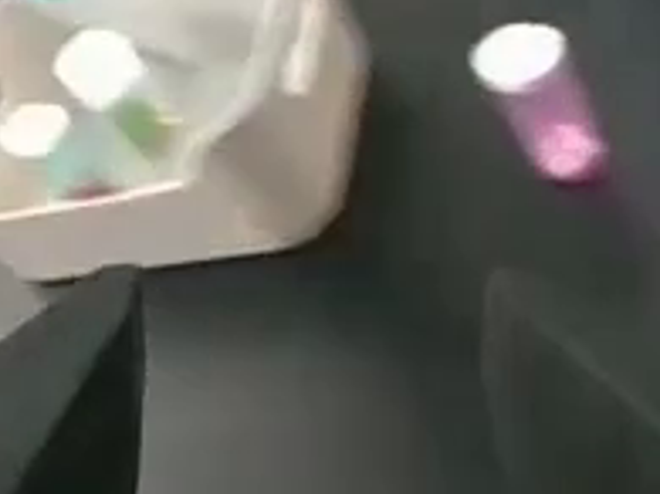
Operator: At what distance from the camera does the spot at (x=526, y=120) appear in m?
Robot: 0.398
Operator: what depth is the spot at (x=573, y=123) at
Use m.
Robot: 0.404
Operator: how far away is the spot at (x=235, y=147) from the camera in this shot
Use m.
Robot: 0.411
